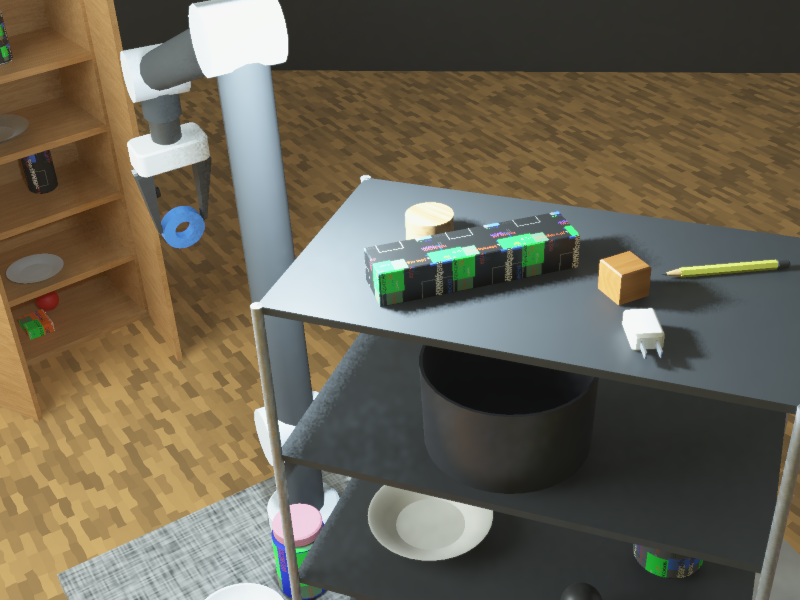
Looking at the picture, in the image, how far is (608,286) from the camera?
3.018 ft

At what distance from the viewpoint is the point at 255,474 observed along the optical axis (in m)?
2.44

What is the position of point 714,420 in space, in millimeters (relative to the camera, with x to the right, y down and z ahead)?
(315, 121, 1051)

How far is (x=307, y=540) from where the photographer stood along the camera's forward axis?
1284 millimetres

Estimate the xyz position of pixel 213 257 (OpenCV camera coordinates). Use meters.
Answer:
(-0.579, -0.132, 3.261)

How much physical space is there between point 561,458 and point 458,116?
3221mm

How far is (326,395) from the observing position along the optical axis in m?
1.11

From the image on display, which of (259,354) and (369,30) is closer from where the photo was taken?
(259,354)

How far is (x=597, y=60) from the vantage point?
436.1 cm

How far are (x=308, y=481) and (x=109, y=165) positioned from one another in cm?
163.9

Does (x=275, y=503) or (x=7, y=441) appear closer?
(x=275, y=503)

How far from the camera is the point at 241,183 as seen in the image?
1.16 m

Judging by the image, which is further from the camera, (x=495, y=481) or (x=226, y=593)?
(x=226, y=593)

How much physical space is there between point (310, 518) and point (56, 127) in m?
1.72

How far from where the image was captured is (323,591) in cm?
134.4

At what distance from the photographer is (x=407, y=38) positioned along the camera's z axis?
440.3cm

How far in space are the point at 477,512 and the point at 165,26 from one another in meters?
3.76
